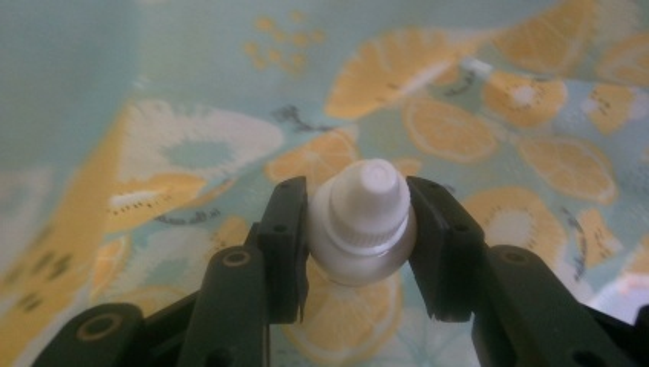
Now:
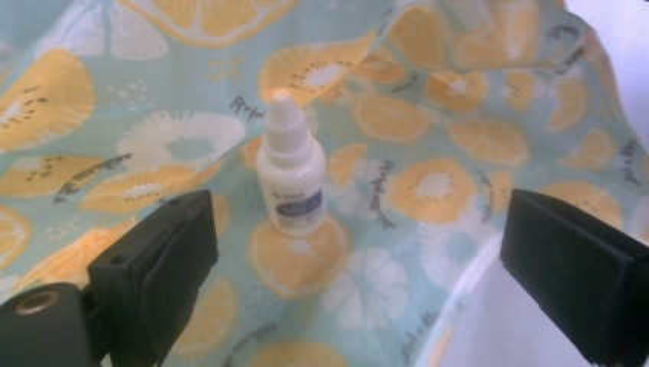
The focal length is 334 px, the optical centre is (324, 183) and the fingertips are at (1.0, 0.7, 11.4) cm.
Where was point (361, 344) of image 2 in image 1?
out of view
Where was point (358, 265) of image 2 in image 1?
[418, 336]
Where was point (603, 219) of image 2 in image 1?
out of view
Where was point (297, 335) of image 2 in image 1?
out of view
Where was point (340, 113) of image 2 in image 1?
[387, 119]
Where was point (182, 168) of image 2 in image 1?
[185, 177]
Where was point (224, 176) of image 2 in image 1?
[241, 190]
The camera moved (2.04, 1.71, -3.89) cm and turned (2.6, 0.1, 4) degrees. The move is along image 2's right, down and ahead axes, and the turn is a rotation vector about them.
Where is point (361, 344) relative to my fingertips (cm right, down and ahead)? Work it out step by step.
Match in image 1: out of view, so can't triangulate
Depth ≈ 13.8 cm
Right of the camera = (x − centre x) × depth / focal length = (361 − 324) × 13.8 / 334 = 1.5 cm
Down from the camera = (y − centre y) × depth / focal length = (344 − 183) × 13.8 / 334 = 6.7 cm
Offset = (right, down, depth) − fingertips = (1.5, 6.7, 13.8) − (1.0, 0.7, 11.4) = (0.5, 6.0, 2.4) cm
Between the fingers? no
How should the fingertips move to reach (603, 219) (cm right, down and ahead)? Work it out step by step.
Match in image 1: out of view, so can't triangulate
Depth ≈ 18.2 cm
Right of the camera ≈ 15.4 cm
Down from the camera ≈ 2.0 cm
Offset = (right, down, depth) − fingertips = (15.4, 2.0, 18.2) − (1.0, 0.7, 11.4) = (14.4, 1.3, 6.8) cm
Between the fingers? no
